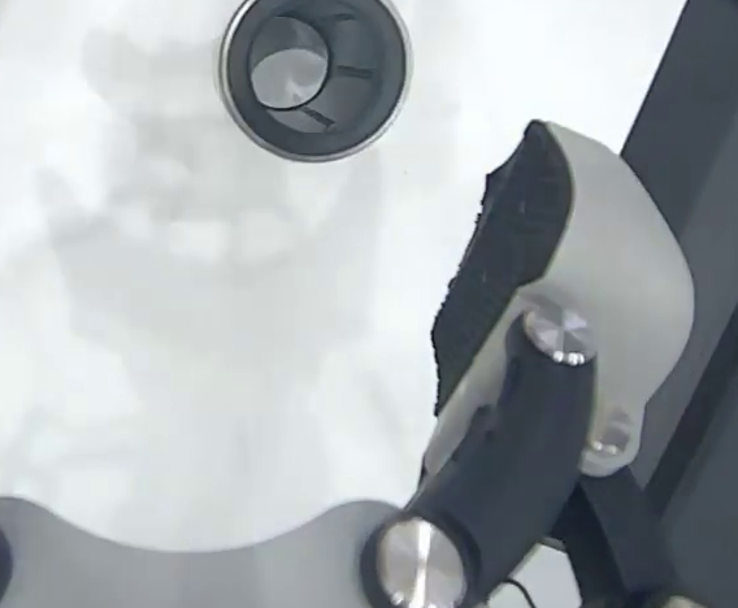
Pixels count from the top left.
more remote of the surface at 76,39 and the surface at 637,515	the surface at 76,39
camera depth of the surface at 261,121	16 centimeters
measured depth of the surface at 146,231	23 centimeters
nearer item, the surface at 317,270 vs the surface at 546,313	the surface at 546,313
the surface at 242,220 distance to camera	24 centimeters
